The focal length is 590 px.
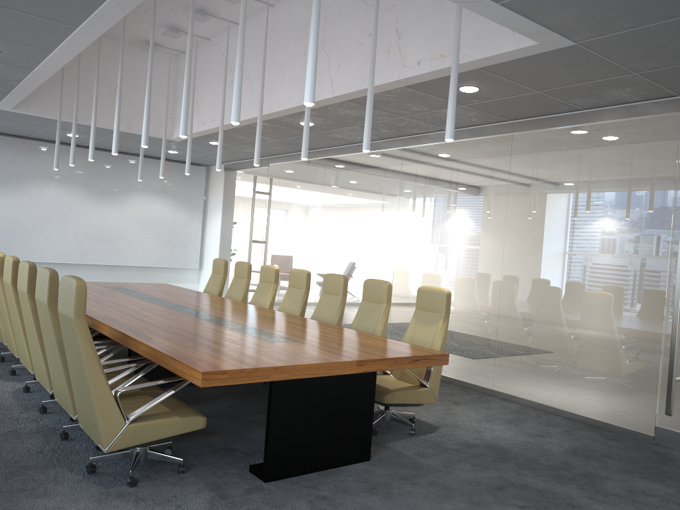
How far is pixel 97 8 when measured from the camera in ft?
15.5

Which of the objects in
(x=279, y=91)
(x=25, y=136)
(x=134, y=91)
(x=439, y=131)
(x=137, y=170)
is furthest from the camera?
(x=137, y=170)

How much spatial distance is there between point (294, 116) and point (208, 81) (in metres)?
2.29

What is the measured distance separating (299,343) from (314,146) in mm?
6074

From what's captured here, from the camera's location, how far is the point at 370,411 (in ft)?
15.9

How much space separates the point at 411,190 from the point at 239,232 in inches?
211

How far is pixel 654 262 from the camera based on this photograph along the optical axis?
6.03 meters

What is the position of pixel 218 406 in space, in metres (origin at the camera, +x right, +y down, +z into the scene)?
(-1.26, 1.57, 6.09)

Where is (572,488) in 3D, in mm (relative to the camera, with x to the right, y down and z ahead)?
(1816, 1821, 4595)

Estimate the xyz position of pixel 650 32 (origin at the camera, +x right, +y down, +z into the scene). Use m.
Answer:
(2.31, -1.65, 4.38)

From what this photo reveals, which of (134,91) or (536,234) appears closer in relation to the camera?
(536,234)

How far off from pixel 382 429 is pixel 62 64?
5.13m

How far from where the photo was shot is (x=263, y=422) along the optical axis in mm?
5670

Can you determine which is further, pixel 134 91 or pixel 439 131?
pixel 134 91

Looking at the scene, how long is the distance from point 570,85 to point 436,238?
3100mm

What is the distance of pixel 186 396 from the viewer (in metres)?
6.38

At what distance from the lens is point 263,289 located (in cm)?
862

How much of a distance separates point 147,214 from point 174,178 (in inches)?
42.4

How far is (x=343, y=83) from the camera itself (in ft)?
22.1

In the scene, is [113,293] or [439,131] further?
[439,131]

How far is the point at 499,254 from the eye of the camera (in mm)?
7540

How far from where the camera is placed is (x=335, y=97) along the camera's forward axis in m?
6.90

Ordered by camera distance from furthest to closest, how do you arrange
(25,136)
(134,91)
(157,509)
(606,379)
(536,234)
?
(25,136) → (134,91) → (536,234) → (606,379) → (157,509)
